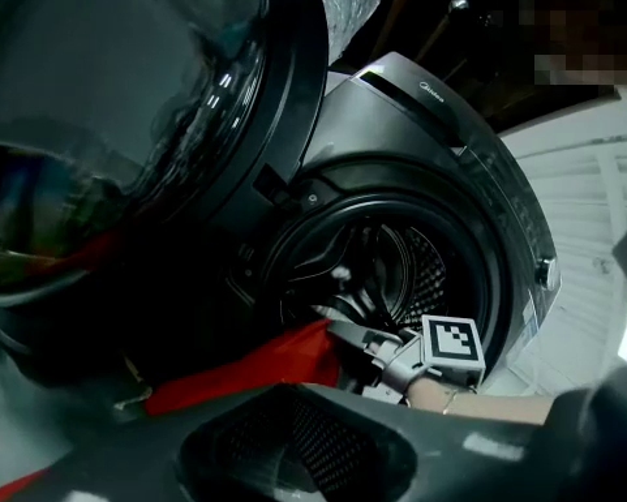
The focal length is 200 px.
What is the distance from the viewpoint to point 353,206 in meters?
0.27

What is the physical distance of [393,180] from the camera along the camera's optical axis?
26.3cm

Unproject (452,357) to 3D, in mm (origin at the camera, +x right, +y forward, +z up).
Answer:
(142, 158, -98)

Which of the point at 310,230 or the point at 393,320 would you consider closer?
the point at 310,230

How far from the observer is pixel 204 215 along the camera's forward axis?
173 mm

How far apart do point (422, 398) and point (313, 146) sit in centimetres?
31.6

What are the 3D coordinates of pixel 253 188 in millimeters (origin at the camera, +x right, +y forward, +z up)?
(-58, 190, 64)

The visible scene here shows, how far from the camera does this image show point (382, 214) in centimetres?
27.1

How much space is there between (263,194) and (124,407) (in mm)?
489

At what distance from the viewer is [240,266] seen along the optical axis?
26.8 cm

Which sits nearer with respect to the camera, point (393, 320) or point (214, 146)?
point (214, 146)

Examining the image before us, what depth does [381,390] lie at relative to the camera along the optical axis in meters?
0.17

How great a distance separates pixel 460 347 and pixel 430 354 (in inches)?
1.40

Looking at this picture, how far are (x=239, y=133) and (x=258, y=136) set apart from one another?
19mm

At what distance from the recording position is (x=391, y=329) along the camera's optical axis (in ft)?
2.22

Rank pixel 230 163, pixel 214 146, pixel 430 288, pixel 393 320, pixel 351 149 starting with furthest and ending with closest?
1. pixel 393 320
2. pixel 430 288
3. pixel 351 149
4. pixel 230 163
5. pixel 214 146

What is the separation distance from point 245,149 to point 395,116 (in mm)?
225

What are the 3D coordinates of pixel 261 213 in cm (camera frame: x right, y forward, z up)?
(-5.6, 21.2, 4.3)

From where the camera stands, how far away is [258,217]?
0.21 metres

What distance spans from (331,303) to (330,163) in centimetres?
54.4

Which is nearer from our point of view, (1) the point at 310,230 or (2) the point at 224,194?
(2) the point at 224,194

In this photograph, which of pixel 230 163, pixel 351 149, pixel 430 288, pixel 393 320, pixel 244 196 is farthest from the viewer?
pixel 393 320

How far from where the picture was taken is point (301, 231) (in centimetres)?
27.2
